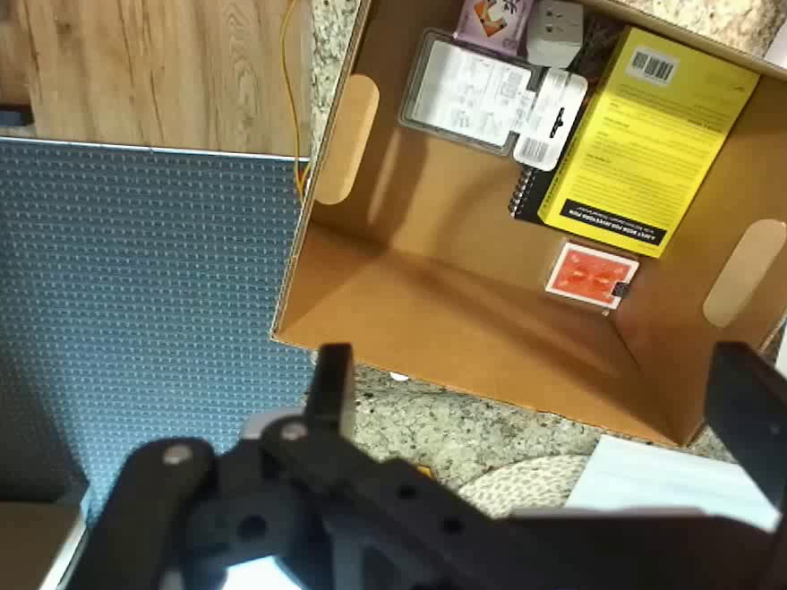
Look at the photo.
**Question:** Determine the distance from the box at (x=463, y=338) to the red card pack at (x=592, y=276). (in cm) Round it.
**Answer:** 22

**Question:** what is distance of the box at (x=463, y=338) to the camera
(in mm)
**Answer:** 633

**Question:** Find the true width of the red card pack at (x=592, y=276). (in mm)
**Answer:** 64

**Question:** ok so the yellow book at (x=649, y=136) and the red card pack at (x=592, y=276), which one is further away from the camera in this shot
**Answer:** red card pack

